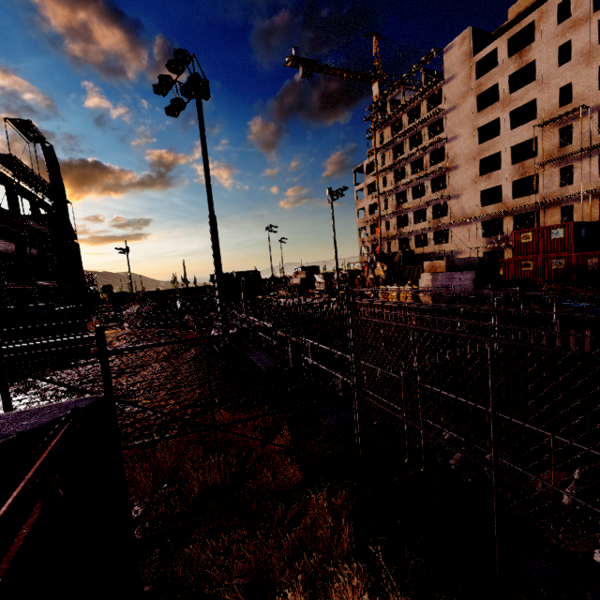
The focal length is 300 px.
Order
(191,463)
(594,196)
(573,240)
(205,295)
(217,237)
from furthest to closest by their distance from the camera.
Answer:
(205,295), (594,196), (573,240), (217,237), (191,463)

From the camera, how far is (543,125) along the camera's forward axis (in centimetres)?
3195

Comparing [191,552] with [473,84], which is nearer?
[191,552]

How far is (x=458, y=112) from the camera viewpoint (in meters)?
41.2

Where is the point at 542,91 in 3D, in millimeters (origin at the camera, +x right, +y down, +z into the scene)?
(26052, -22424, 32250)

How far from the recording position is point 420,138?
51.6 m

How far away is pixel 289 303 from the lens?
140ft

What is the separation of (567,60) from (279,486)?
51325 millimetres

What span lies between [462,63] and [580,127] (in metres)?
19.6

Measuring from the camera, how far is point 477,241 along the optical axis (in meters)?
40.9

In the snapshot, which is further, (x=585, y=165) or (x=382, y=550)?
(x=585, y=165)

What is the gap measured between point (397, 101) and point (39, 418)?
6647 cm

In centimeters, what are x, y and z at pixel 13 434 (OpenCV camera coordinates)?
(-143, 67, 150)

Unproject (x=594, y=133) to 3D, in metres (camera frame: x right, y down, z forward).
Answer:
(28.35, -16.00, 28.84)

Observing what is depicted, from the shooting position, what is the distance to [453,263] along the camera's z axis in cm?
1891

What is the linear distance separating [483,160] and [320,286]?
28.6 m

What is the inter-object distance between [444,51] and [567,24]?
51.6ft

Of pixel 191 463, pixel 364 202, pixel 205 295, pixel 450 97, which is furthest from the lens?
pixel 205 295

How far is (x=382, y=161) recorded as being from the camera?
5806 cm

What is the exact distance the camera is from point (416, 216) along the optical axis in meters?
56.8

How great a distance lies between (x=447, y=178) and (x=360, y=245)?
23.8m

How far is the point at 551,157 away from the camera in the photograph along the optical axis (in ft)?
101

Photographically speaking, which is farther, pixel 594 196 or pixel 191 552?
pixel 594 196
